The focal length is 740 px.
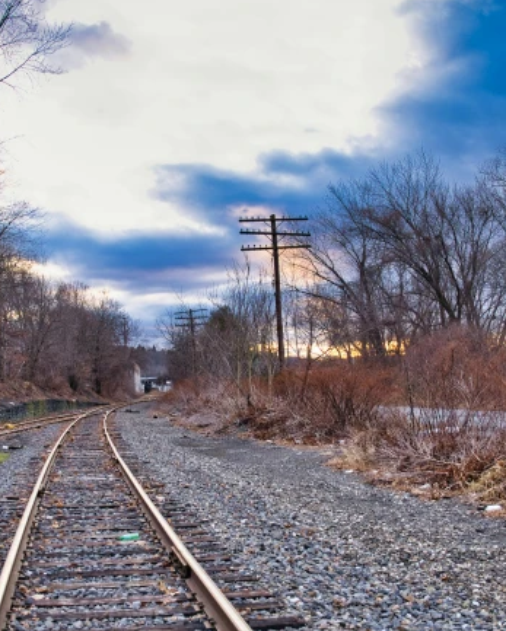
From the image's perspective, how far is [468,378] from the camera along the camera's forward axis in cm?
1261

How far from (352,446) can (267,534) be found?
6.96 m

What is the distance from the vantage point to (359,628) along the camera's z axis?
4865 millimetres

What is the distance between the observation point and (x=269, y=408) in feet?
73.4

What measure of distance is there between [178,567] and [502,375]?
7.91 metres

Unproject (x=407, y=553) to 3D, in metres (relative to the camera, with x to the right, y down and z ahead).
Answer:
(1.42, 2.19, 7.05)

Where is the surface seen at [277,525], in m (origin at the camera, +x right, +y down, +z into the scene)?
(0.27, 2.34, 8.42)

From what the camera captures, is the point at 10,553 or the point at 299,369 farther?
the point at 299,369

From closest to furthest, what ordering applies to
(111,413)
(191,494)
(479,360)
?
(191,494), (479,360), (111,413)

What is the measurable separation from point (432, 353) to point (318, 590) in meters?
9.70

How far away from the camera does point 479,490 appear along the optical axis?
33.6ft

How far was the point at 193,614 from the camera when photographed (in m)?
5.13

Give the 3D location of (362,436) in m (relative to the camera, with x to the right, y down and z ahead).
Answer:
(2.19, 2.43, 15.17)

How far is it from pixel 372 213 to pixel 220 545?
106 feet

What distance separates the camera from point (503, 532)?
795 cm

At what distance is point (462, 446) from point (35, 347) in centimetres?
5407

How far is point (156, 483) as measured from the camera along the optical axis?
11.6 metres

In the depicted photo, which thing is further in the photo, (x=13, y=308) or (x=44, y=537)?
(x=13, y=308)

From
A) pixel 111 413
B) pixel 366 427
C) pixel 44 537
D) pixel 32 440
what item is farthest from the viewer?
pixel 111 413

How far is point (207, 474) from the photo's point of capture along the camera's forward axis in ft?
43.2

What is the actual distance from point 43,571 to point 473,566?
368 cm

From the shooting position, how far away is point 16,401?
46583 millimetres

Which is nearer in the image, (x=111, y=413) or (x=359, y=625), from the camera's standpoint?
(x=359, y=625)
